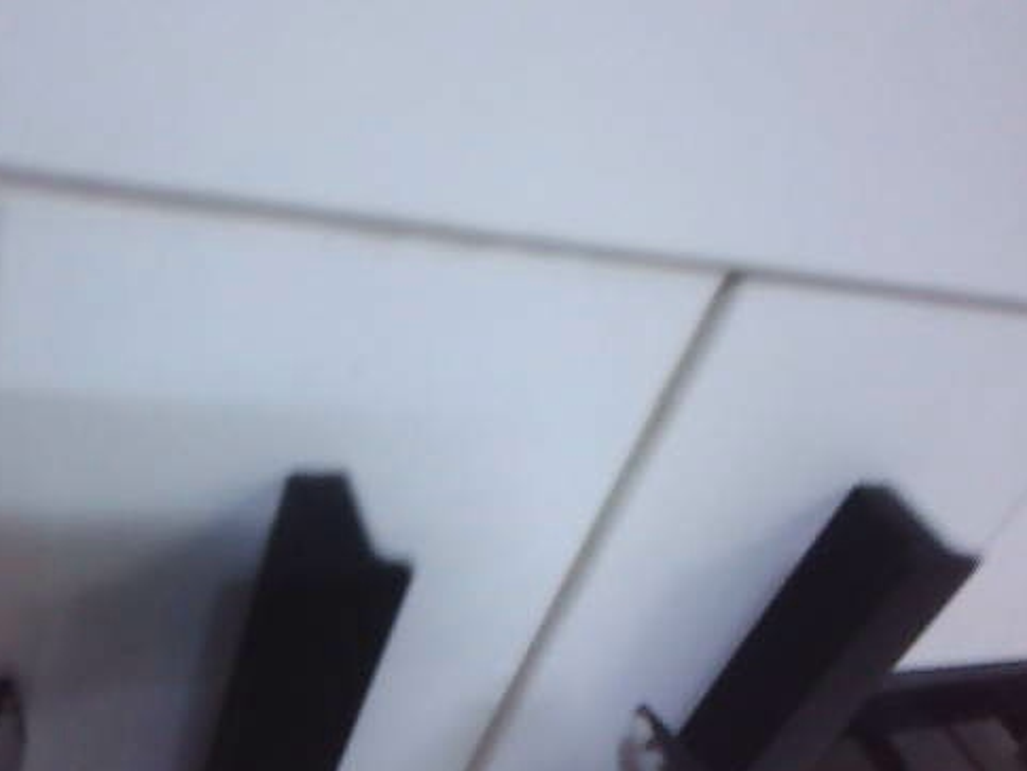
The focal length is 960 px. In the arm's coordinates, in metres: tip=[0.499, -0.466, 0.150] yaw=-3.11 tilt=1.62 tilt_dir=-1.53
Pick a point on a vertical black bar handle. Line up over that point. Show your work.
Vertical black bar handle: pixel (308, 655)
Where the gripper would land: (315, 724)
Error right in the picture ≈ -0.002 m
Error up in the picture ≈ 0.002 m
Picture right, in the arm's axes = (cos(yaw), sin(yaw)) = (cos(-3.11), sin(-3.11)) = (-1.000, -0.032)
Picture up, in the arm's axes = (-sin(yaw), cos(yaw)) = (0.032, -1.000)
Move = error right × picture right + error up × picture up = -0.002 × (-1.000, -0.032) + 0.002 × (0.032, -1.000) = (0.002, -0.002) m
New position = tip + move = (0.499, -0.466) + (0.002, -0.002) = (0.501, -0.468) m
Distance to move = √(0.002² + (-0.002)²) = 0.003 m
Lined up to begin with (within 0.02 m)? 0.003 < 0.02, so yes
